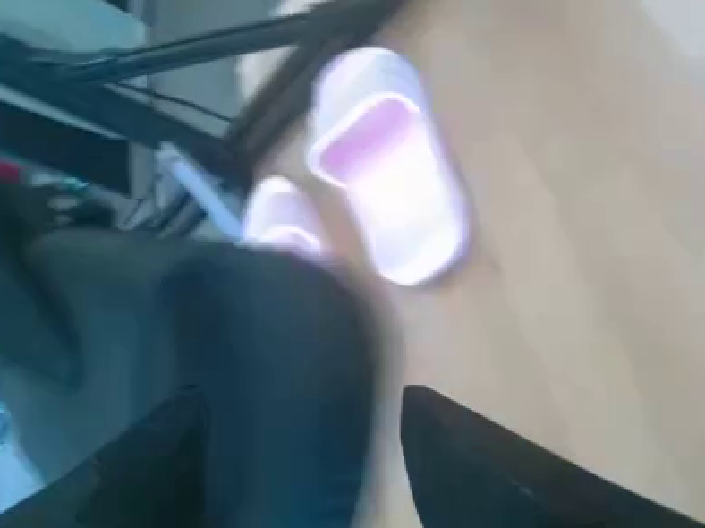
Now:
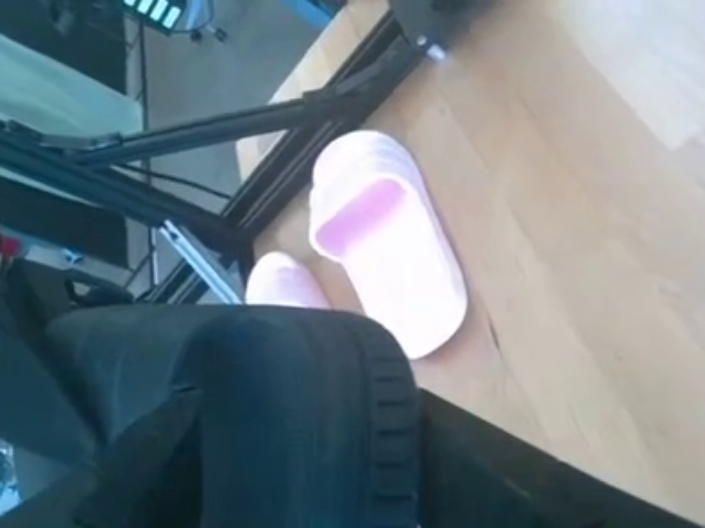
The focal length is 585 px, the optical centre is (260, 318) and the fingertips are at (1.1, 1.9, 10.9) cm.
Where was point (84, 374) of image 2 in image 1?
[62, 295]
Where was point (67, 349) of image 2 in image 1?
[45, 270]
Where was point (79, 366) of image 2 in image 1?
[57, 286]
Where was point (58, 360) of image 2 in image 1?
[36, 281]
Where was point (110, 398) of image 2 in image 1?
[86, 318]
